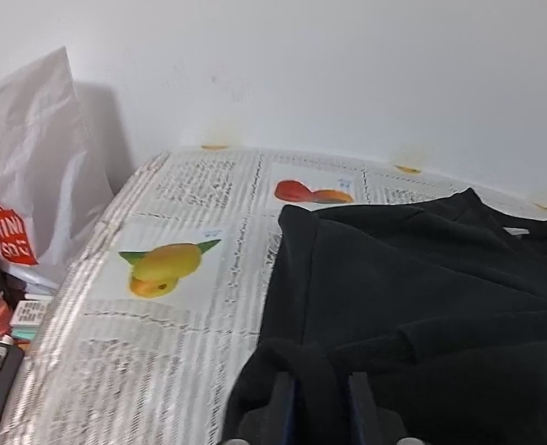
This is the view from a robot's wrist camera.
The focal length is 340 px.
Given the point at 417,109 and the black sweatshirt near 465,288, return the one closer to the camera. the black sweatshirt near 465,288
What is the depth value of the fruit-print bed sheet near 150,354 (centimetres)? 19.4 centimetres
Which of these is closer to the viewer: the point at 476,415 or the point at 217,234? the point at 476,415
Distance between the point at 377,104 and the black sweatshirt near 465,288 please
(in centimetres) 26.8 centimetres
